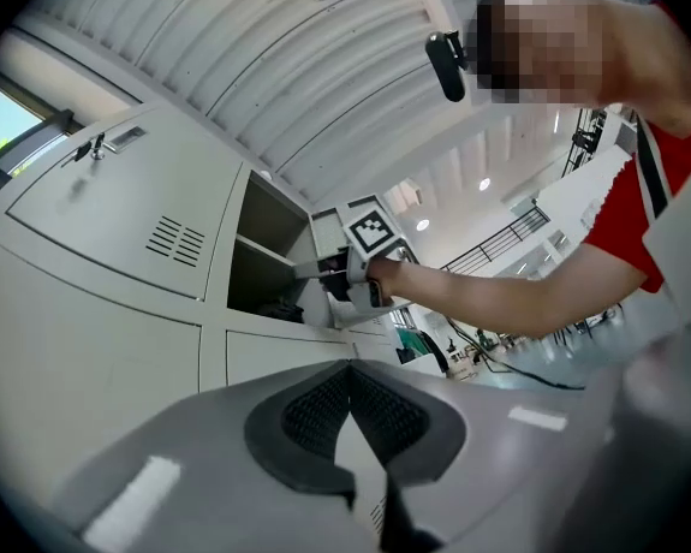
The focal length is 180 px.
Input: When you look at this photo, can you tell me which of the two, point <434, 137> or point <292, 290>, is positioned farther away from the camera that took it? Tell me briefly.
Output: Of point <434, 137> and point <292, 290>, the camera is farther from point <434, 137>.
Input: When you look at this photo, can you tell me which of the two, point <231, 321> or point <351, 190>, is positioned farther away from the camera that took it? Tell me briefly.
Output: Of point <231, 321> and point <351, 190>, the camera is farther from point <351, 190>.
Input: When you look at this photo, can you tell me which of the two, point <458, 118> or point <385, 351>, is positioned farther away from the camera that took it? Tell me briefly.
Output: Of point <458, 118> and point <385, 351>, the camera is farther from point <458, 118>.
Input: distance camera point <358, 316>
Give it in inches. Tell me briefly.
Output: From the lens, point <358, 316> is about 16.2 in away.
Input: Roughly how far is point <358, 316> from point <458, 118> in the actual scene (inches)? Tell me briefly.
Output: The 3D distance between point <358, 316> and point <458, 118> comes to 84.2 in.
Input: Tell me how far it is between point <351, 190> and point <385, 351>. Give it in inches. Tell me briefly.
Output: distance from point <351, 190> to point <385, 351> is roughly 62.8 in
